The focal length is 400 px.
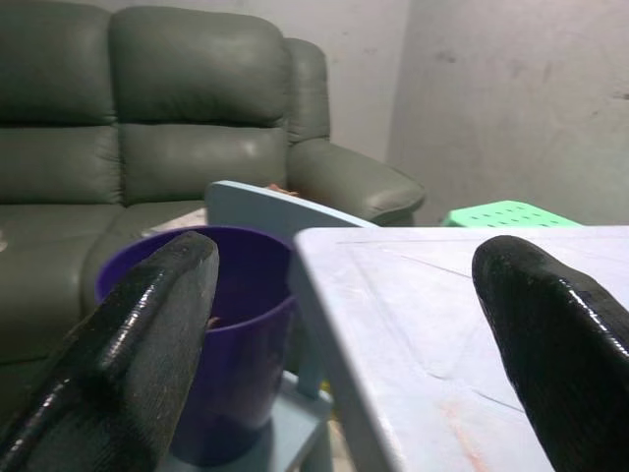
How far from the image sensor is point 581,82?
890 millimetres

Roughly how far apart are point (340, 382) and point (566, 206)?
93.8 centimetres

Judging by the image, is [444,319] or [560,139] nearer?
[444,319]

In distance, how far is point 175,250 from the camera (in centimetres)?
8.5

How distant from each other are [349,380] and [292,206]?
53.0 centimetres

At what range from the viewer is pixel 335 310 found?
0.796 feet

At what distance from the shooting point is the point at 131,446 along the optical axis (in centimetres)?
6.1

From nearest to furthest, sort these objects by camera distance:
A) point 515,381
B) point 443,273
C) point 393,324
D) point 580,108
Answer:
point 515,381 → point 393,324 → point 443,273 → point 580,108

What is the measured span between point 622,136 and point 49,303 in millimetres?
1235

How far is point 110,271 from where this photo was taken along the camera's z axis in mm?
575

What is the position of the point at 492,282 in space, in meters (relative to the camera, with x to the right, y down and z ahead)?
(0.042, 0.012, 0.091)

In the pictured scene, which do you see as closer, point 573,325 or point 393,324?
point 573,325

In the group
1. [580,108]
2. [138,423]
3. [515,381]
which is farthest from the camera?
[580,108]

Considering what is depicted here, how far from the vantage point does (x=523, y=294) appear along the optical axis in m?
0.079

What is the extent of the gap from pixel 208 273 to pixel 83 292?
87.0 centimetres

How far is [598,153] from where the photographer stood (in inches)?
33.93

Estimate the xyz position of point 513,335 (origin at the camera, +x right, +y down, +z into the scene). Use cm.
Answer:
(4.2, 2.2, 8.3)

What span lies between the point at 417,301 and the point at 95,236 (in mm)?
882

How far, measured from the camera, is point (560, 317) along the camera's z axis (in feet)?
0.225

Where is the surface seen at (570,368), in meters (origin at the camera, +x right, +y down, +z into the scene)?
(0.044, 0.023, 0.067)

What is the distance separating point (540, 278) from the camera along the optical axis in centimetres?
7.5

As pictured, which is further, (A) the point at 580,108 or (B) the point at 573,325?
(A) the point at 580,108
